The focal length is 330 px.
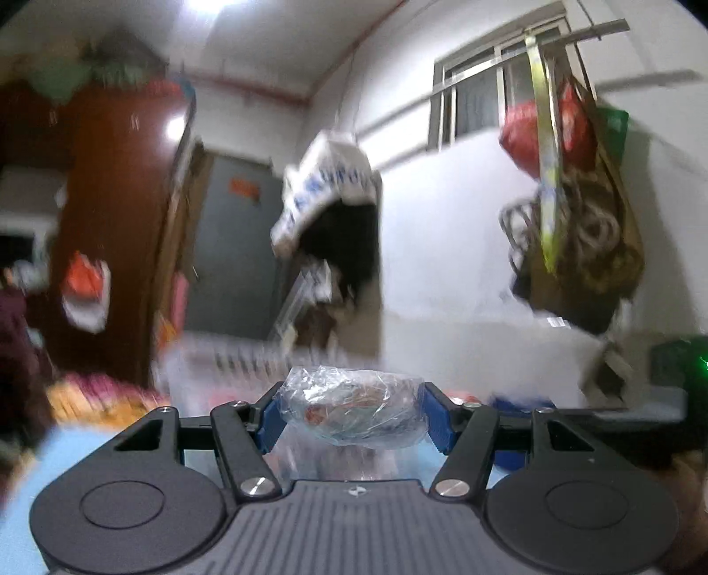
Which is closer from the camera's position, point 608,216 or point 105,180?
point 608,216

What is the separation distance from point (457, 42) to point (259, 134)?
2165mm

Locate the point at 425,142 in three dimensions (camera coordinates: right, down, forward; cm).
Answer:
(31.3, -76.0, 130.0)

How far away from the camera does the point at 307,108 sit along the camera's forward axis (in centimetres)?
287.4

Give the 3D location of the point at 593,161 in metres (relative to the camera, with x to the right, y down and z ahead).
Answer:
(0.523, -0.334, 0.523)

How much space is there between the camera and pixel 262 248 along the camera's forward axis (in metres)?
2.721

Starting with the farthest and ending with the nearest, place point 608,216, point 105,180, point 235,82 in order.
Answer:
point 235,82, point 105,180, point 608,216

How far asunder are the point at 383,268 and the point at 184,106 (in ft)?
6.735

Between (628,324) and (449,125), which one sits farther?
(449,125)

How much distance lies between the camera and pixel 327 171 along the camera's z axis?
131.0 centimetres

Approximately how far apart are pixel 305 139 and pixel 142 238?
1686 mm

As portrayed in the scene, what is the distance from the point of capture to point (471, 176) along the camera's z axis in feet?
3.466

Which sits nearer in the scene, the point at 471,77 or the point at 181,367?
the point at 181,367

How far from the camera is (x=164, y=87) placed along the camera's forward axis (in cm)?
179.2

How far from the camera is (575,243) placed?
0.505 meters

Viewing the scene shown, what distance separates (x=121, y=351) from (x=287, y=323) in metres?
1.232

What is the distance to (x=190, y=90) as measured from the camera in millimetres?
2066

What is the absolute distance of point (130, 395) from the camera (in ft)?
3.200

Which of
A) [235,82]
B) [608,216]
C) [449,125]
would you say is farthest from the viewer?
[235,82]

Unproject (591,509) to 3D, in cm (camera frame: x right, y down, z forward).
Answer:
(4.7, 3.9, 4.4)

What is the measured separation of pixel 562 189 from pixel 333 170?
1.043 m

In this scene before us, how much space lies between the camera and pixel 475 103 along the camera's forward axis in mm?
1151

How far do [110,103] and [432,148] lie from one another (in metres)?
2.379
